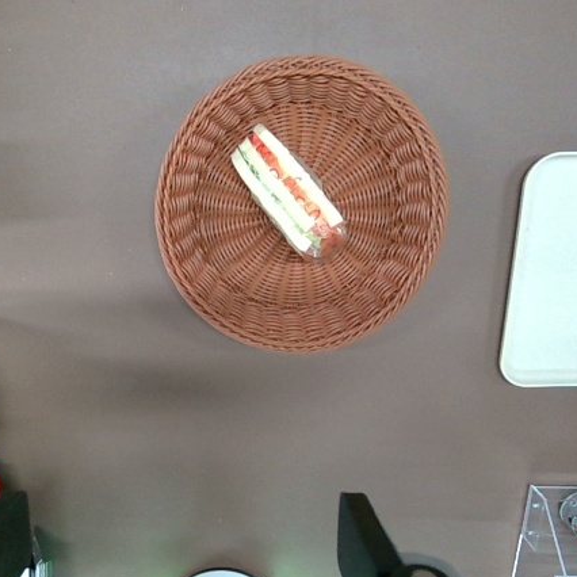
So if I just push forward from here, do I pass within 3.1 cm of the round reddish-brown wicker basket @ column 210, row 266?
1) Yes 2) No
2
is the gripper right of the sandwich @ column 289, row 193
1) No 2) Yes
1
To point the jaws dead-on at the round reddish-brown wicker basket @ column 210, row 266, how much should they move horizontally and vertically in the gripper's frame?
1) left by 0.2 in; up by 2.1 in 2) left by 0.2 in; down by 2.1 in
1
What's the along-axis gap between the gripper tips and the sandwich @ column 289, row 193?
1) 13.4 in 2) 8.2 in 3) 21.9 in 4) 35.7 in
1
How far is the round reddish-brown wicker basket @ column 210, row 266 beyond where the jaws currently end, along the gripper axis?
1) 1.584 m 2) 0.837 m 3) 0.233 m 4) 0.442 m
4
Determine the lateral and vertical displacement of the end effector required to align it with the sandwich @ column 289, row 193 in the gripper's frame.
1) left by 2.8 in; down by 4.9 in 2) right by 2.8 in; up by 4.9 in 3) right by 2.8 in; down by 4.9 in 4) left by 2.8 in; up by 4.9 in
2
